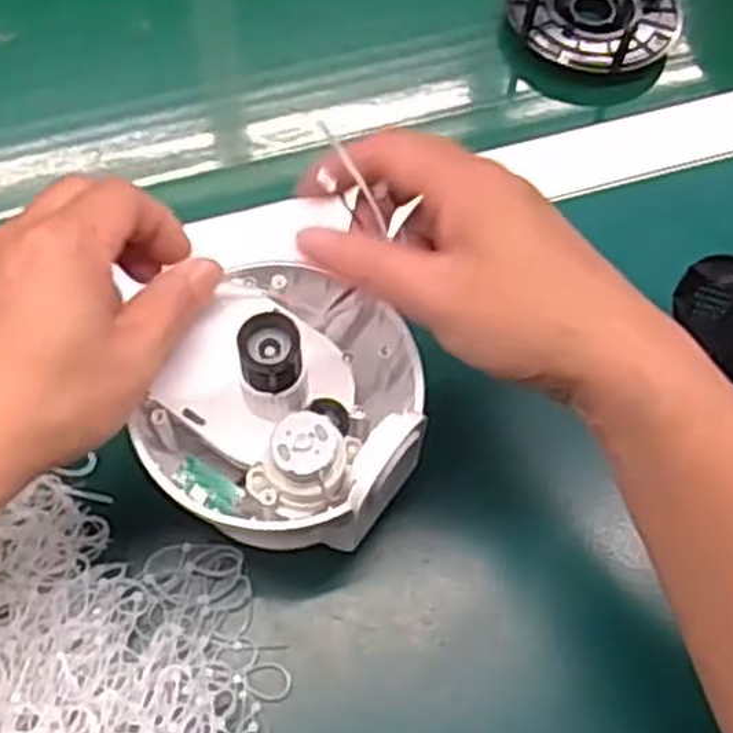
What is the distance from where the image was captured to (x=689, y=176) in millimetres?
524

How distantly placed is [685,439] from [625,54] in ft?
0.99

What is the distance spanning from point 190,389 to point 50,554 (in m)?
0.10

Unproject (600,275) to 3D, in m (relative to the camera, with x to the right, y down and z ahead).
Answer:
(0.080, -0.031, 0.322)

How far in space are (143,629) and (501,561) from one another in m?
0.16

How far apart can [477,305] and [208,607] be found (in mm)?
182

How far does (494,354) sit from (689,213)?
0.778ft

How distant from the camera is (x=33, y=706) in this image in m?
0.36

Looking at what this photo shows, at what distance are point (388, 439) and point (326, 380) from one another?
0.160ft

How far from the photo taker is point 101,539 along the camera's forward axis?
1.354 ft

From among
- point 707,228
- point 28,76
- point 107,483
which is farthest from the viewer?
point 28,76

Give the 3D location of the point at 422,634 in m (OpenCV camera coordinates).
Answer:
(0.024, 0.116, 0.409)

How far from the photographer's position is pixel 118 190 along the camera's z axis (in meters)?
0.35

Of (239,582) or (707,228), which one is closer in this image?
(239,582)

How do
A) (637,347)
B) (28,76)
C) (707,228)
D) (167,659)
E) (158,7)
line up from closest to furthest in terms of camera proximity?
(637,347) → (167,659) → (707,228) → (28,76) → (158,7)

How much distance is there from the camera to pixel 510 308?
1.058 feet

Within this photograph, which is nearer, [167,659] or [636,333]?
[636,333]

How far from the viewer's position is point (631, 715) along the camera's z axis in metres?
0.40

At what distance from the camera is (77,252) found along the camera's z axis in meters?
0.32

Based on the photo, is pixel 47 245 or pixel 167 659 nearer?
pixel 47 245

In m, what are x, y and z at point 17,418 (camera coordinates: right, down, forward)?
(-0.115, 0.017, 0.304)

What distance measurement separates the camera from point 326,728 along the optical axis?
389 millimetres

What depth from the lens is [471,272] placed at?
0.33 metres
